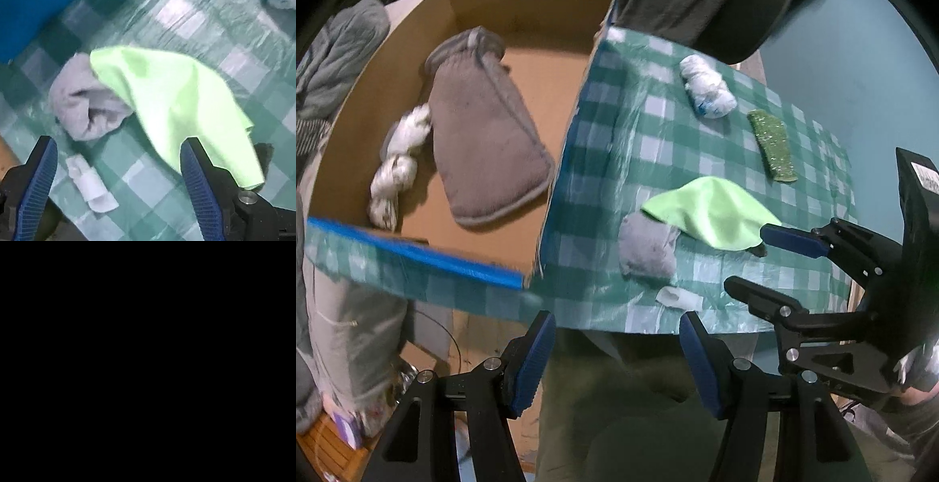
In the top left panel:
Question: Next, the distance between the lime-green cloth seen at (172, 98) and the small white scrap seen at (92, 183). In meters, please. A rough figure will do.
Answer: The distance is about 0.09m.

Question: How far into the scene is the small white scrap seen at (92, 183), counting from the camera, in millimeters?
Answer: 205mm or so.

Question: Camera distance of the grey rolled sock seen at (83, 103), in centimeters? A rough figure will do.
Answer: Somewhere near 18cm.

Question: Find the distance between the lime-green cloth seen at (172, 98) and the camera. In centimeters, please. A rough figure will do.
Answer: It's roughly 18cm from the lens.

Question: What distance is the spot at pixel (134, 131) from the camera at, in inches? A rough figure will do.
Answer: Close to 9in.

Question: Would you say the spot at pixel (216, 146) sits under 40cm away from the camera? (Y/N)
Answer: Y.

